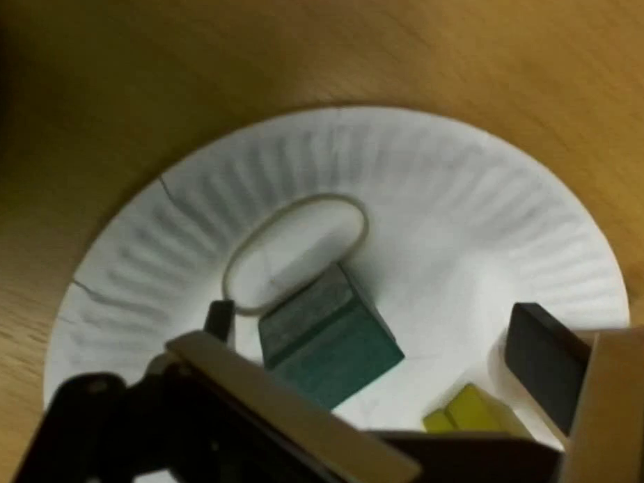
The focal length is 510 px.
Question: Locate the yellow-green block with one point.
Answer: (x=473, y=411)

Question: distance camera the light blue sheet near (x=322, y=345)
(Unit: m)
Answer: no light blue sheet in this image

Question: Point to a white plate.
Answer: (x=456, y=196)

